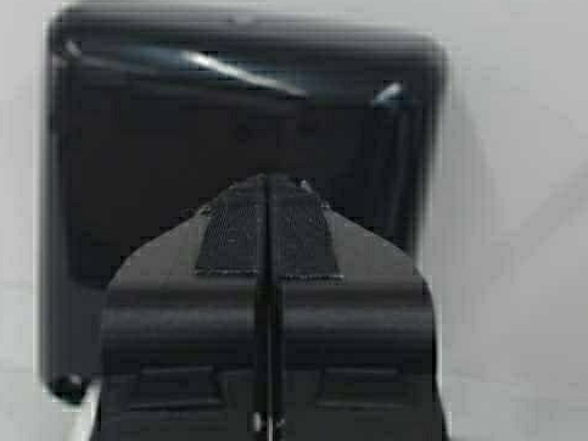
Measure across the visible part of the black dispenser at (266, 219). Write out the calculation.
Real span ~ 29.8 cm
Endpoints: (40, 219), (419, 219)
Span in the image = 419 - 40 = 379 px
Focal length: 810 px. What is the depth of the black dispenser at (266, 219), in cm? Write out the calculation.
Depth = focal length * real span / span in the image = 810 * 29.8 / 379 = 63.7 cm
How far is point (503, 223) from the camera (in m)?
0.72
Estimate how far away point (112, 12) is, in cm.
62.8
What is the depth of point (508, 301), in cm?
74.3
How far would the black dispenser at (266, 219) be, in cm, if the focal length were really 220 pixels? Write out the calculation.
Depth = focal length * real span / span in the image = 220 * 29.8 / 379 = 17.3 cm
